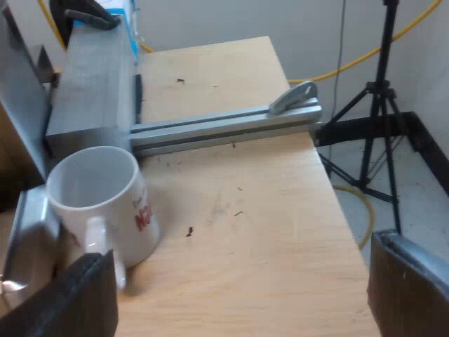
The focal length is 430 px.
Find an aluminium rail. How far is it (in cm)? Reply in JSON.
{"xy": [224, 126], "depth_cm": 52.1}
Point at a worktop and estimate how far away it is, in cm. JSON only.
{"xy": [266, 239], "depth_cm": 43.0}
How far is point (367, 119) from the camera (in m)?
1.530
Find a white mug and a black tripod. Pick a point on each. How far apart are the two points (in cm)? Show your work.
White mug: pixel (129, 210), depth ≈ 37.7 cm
Black tripod: pixel (382, 105), depth ≈ 115.5 cm
Gap across the image ≈ 54.0 cm
Depth gap = 115.5 - 37.7 = 77.8 cm
Distance = √(gap across the image² + depth gap²) = √(54.0² + 77.8²) = 94.7 cm
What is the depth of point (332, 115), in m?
1.459
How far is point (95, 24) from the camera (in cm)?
62.8
